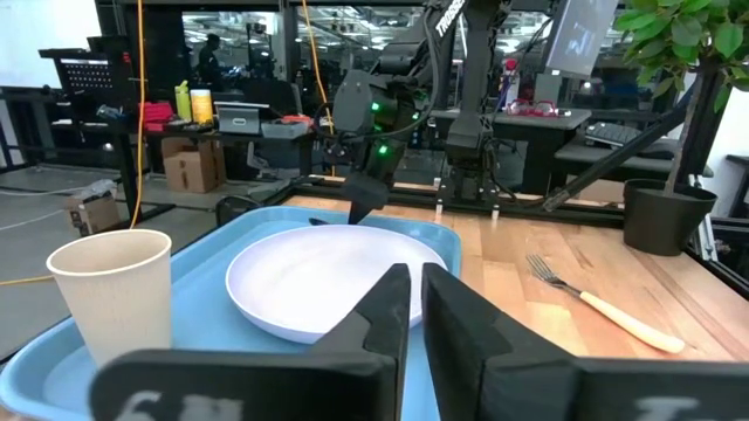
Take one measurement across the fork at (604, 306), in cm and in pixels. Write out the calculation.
Physical span ~ 20.8 cm
Endpoints: (528, 261), (680, 351)
Span in pixels = sqrt((680 - 528)**2 + (351 - 261)**2) = 177 px
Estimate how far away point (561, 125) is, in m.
1.15
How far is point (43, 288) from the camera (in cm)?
215.1
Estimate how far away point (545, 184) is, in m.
1.22
